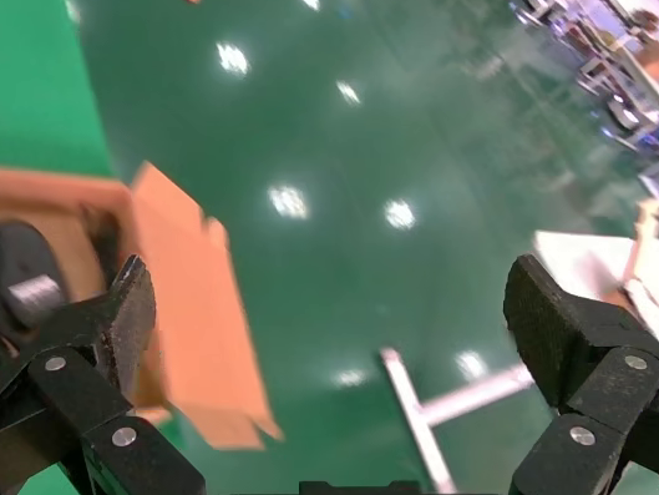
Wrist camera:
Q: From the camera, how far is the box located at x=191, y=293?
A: Around 62.2 centimetres.
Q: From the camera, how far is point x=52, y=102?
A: Around 62.0 centimetres.
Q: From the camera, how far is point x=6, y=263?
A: Around 44.7 centimetres.
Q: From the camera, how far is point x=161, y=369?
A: Around 48.7 centimetres.
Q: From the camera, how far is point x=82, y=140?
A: Around 62.0 centimetres.
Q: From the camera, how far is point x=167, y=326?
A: Around 56.8 centimetres.
